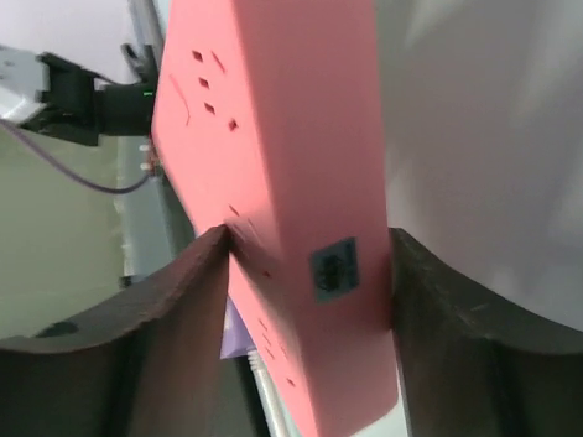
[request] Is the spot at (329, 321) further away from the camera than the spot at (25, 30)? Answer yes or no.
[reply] No.
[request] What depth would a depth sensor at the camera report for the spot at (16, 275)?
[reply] Maybe 224 centimetres.
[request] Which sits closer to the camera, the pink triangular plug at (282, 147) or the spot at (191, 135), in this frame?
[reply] It's the pink triangular plug at (282, 147).
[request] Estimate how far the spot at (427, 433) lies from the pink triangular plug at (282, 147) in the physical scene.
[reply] Approximately 6 centimetres.
